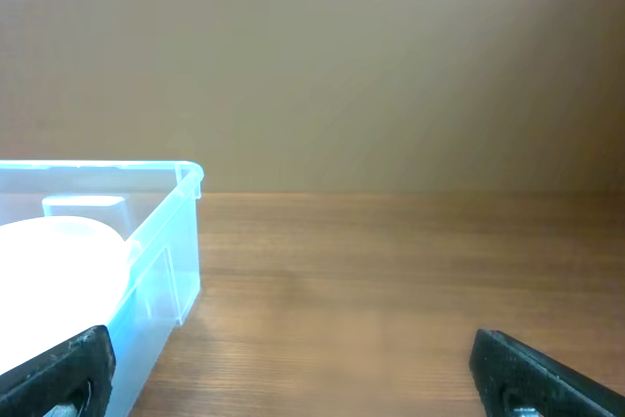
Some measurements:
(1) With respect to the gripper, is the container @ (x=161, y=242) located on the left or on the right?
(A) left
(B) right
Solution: (A) left
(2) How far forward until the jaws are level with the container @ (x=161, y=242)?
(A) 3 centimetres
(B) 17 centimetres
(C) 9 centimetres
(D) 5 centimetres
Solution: (B) 17 centimetres
